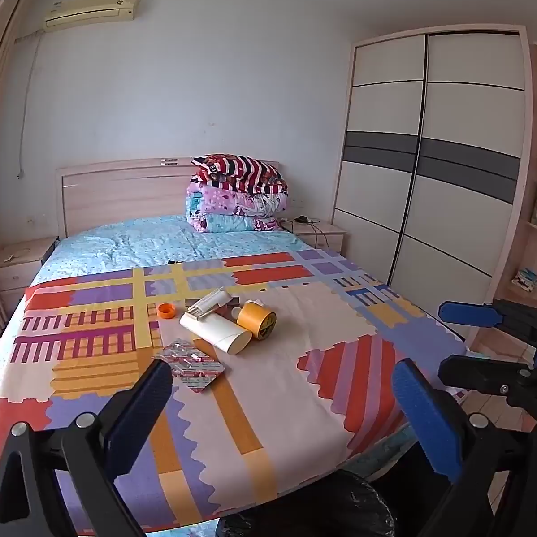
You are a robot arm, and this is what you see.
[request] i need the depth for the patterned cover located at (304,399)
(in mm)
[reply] 323 mm
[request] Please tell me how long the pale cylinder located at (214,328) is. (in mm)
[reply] 95 mm
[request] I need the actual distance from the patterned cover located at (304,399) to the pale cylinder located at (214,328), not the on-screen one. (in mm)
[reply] 157 mm
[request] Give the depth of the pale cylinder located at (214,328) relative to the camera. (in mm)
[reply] 377 mm
